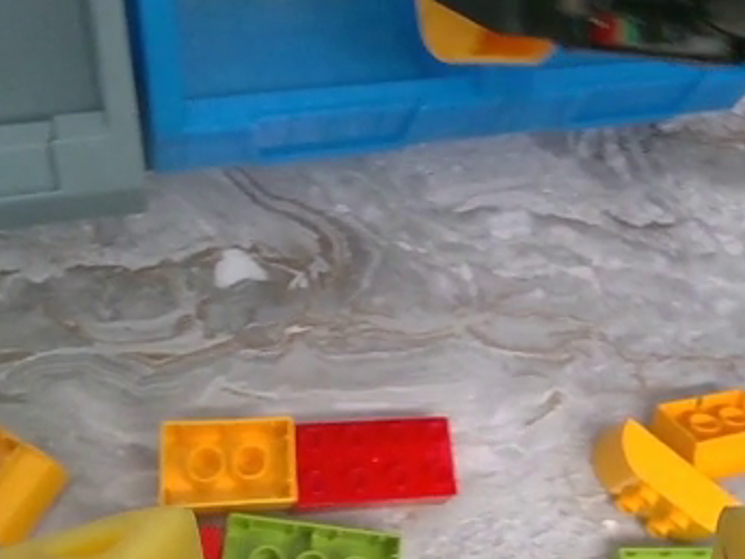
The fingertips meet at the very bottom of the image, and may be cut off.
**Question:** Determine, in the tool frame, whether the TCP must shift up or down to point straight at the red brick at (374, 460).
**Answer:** Down.

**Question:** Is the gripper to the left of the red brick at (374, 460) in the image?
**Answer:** No.

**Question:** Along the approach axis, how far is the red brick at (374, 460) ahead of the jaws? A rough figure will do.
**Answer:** 0.19 meters.

